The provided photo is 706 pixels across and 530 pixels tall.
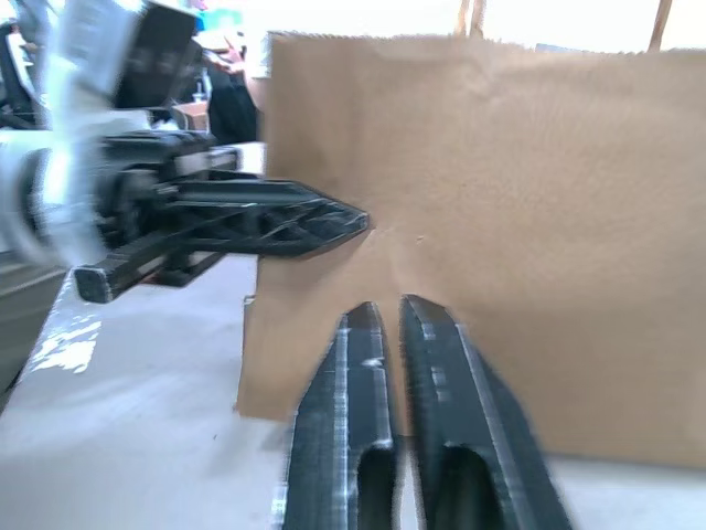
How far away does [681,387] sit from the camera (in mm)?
129

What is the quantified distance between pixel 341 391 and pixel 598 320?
0.308 feet

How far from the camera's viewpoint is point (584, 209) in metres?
0.127

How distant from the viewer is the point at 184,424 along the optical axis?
7.73 inches

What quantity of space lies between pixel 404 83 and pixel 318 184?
4.0cm

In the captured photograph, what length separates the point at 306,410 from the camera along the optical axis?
65 millimetres

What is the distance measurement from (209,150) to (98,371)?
14.3cm

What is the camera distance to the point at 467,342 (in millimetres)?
75

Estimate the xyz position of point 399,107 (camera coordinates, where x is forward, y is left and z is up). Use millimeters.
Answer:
(133, -16, 48)

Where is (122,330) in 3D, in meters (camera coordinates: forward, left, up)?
(0.261, 0.136, -0.040)

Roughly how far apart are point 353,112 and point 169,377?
6.57 inches

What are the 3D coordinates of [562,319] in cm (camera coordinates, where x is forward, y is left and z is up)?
(12.4, -6.1, -1.6)

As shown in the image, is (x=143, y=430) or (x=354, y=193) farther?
(x=143, y=430)

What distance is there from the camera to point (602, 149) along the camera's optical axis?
123 millimetres

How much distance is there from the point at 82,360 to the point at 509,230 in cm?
23.7

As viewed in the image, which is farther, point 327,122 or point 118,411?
point 118,411

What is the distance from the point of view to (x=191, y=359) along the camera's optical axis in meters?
0.233

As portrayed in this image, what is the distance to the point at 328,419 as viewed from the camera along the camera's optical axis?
0.061 m

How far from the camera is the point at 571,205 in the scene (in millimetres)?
128

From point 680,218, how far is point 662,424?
6.5 cm

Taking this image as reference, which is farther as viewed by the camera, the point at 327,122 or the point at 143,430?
the point at 143,430
